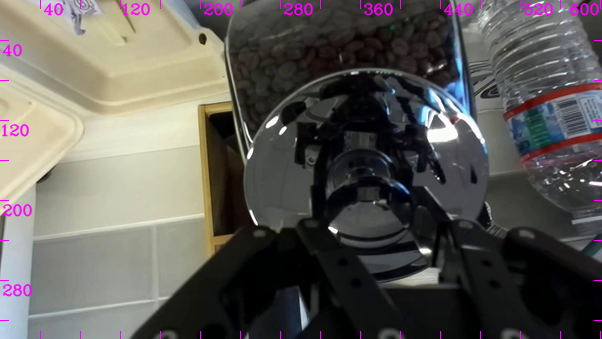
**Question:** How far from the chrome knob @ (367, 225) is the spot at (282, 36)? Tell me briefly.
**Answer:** About 11.8 centimeters apart.

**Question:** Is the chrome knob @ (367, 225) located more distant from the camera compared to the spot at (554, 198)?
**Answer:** No

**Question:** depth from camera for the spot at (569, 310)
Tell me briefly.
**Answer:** 10.2 centimeters or so.

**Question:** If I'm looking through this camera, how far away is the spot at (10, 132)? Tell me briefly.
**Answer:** Roughly 31.3 centimeters from the viewpoint.

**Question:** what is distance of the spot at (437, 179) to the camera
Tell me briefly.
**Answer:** 18.1 centimeters, roughly.

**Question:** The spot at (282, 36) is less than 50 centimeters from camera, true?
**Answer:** Yes

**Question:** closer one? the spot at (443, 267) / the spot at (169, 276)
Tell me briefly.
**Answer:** The spot at (443, 267) is closest.

